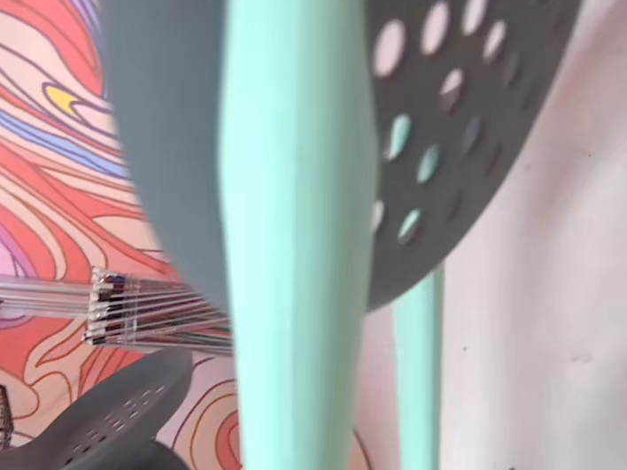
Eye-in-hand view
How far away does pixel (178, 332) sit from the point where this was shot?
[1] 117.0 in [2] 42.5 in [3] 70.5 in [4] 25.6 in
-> 4
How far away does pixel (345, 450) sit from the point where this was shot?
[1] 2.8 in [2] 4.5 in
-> 1
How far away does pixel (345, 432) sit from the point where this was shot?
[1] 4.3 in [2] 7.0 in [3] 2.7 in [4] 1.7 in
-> 3
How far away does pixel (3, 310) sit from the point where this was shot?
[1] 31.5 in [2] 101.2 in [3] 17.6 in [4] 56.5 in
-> 1
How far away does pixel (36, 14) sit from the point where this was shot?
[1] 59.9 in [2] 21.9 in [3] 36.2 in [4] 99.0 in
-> 2
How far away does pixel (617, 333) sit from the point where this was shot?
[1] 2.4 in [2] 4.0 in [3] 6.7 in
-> 3
